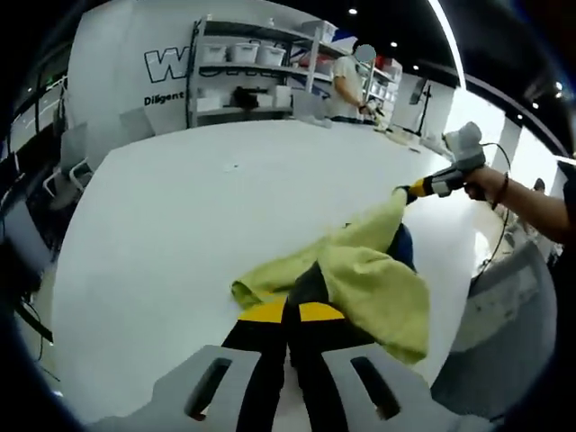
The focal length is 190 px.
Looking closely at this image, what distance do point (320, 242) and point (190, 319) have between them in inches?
8.14

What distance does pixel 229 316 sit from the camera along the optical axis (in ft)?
0.594

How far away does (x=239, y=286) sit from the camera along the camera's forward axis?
0.200 m

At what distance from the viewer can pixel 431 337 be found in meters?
0.167

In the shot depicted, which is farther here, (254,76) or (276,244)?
(254,76)

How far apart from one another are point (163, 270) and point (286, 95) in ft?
8.437

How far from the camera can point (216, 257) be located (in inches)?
9.54

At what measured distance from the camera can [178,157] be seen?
0.507 m

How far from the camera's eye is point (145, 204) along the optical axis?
30.6 centimetres

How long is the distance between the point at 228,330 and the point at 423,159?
4.211 feet

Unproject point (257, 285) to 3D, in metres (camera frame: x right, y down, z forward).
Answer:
(-0.038, 0.078, 0.201)

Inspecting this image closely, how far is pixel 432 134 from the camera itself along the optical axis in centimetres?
256.5

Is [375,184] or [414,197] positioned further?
[375,184]

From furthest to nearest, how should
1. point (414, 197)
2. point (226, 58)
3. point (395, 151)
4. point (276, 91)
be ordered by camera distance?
1. point (276, 91)
2. point (226, 58)
3. point (395, 151)
4. point (414, 197)

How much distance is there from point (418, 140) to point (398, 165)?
49.09 inches

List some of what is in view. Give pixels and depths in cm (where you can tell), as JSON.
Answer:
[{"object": "white bench", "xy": [198, 225], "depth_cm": 28.6}, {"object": "garment", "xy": [369, 279]}]

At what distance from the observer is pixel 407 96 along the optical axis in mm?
3872

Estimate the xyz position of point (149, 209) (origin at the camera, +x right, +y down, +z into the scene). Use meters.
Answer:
(-0.278, -0.013, 0.298)
